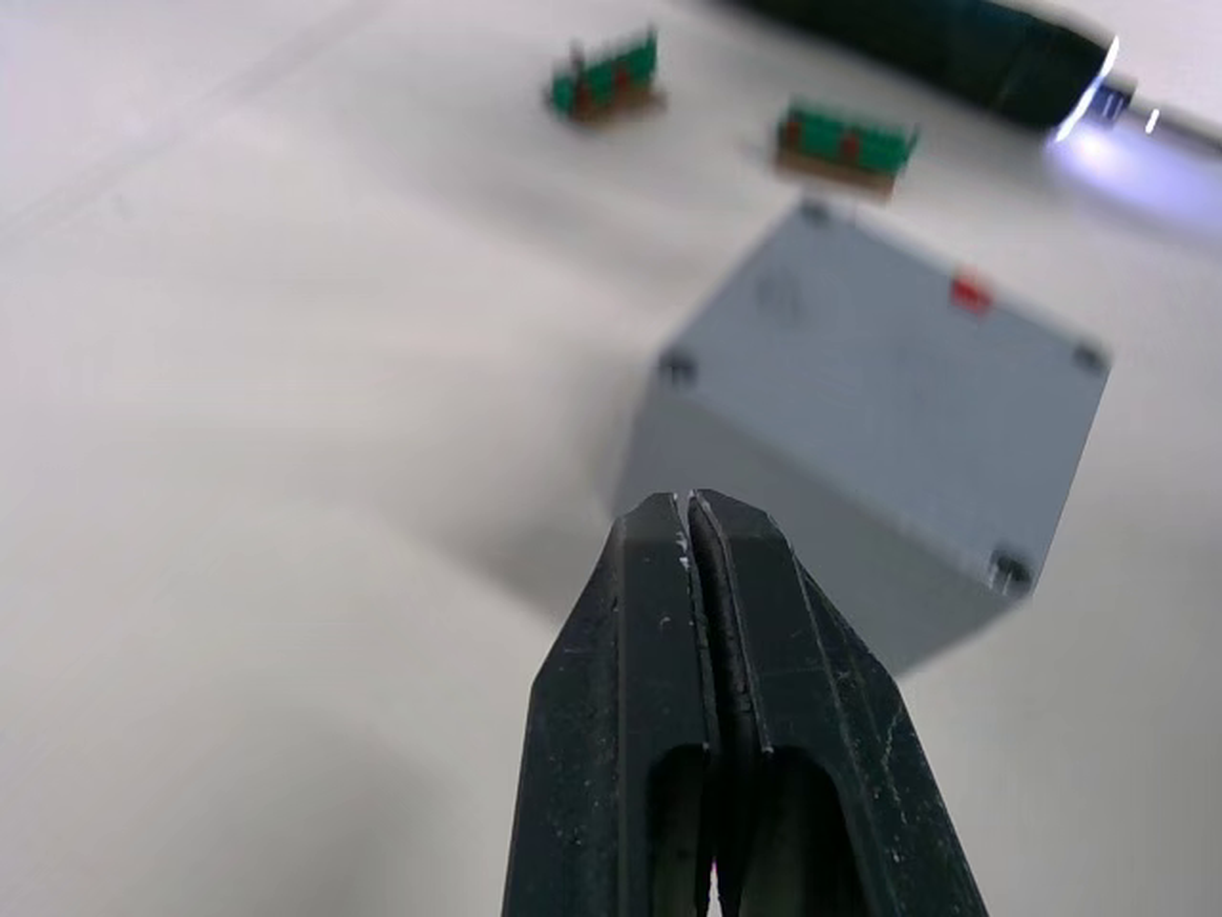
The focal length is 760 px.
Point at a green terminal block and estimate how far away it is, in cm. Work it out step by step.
Position in the image: (863, 153)
Edges: (778, 132), (906, 162)
Apparent size = sqrt((906 - 778)^2 + (162 - 132)^2) = 131 px
Actual size: about 4.5 cm
Depth = focal length * actual size / apparent size = 760 * 4.5 / 131 = 26.1 cm
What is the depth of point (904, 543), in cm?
12.5
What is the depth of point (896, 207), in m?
0.275
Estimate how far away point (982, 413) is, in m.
0.139
